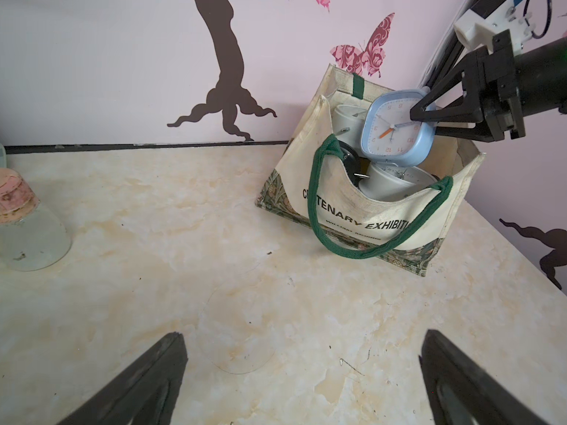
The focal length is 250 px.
Gripper direction (vertical, image) to get closer to the light blue square alarm clock at 397,139: up.
Since the pink-lidded jar at 28,237 won't move, the light blue square alarm clock at 397,139 must go to the left in the image to meet it.
the on-screen vertical direction for getting the light blue square alarm clock at 397,139 to the pink-lidded jar at 28,237 is down
